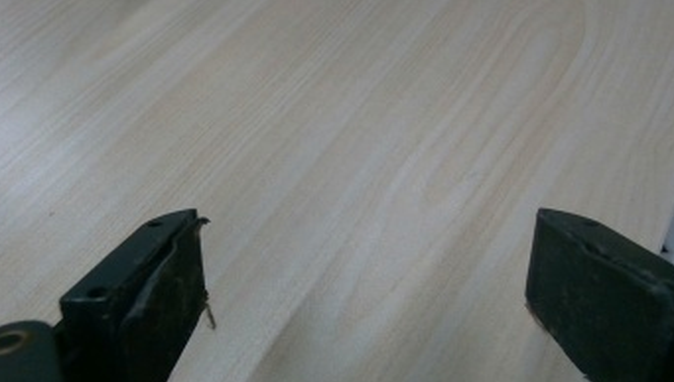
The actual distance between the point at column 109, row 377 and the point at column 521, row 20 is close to 19.0cm.
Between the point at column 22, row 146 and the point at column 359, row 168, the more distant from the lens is the point at column 22, row 146.
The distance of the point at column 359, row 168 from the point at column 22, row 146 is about 14.4cm.
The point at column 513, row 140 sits 14.7cm from the camera.
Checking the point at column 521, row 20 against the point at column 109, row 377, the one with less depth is the point at column 109, row 377.
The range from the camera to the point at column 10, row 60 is 21.3cm.
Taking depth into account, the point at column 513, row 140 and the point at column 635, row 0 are 9.3cm apart.
